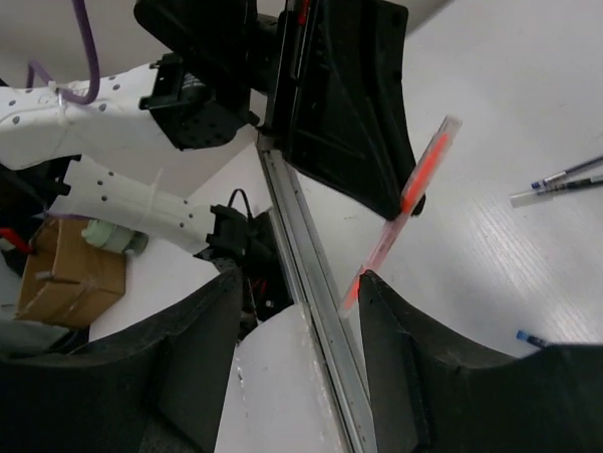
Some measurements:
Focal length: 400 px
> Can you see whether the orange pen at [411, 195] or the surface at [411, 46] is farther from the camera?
The surface at [411, 46]
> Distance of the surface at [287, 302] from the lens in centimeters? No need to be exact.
Roughly 62 cm
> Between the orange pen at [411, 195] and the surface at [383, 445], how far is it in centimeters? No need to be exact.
Roughly 12 cm
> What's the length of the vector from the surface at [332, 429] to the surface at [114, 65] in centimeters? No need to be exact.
Roughly 63 cm
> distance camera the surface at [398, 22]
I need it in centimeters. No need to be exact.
Roughly 22 cm
